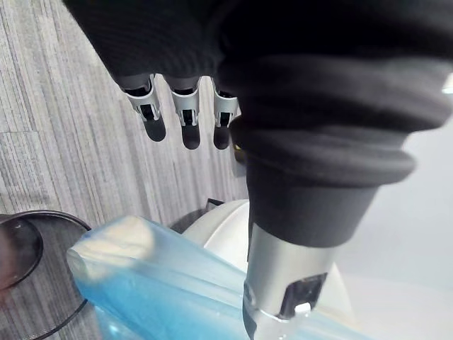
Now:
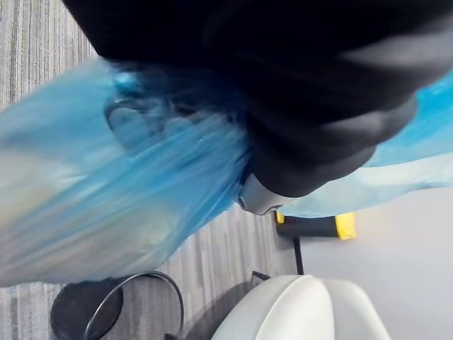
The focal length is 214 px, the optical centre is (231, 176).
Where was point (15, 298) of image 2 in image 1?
out of view
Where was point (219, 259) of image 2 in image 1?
[167, 190]
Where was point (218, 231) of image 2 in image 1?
[165, 160]
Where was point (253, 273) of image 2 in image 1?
[209, 200]
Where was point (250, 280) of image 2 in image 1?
[205, 206]
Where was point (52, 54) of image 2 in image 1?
out of view
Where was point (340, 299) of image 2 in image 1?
hidden
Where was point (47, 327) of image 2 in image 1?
out of view
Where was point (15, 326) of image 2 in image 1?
out of view
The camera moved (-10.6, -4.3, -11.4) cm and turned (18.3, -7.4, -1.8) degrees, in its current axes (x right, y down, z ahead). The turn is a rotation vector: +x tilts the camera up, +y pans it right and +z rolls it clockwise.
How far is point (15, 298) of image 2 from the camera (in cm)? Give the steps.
In image 1: out of view, so can't triangulate
Estimated depth: about 47.8 cm
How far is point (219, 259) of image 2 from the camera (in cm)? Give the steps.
In image 1: (167, 190)
Lens distortion: small
Corrected for the turn = (167, 190) rotated by (-18.3, 7.4, 1.8) degrees = (191, 259)
Shift in x = 191 - 219 = -28 px
Pixels from centre = 191 - 231 = -40 px
Depth = (focal length * move right - pixels from centre * move ahead) / shift = (214 * (-10.6) - (-40) * (-11.4)) / (-28) = (-2268.4 - 456) / (-28) = -2724.4 / (-28) = 97.3 cm
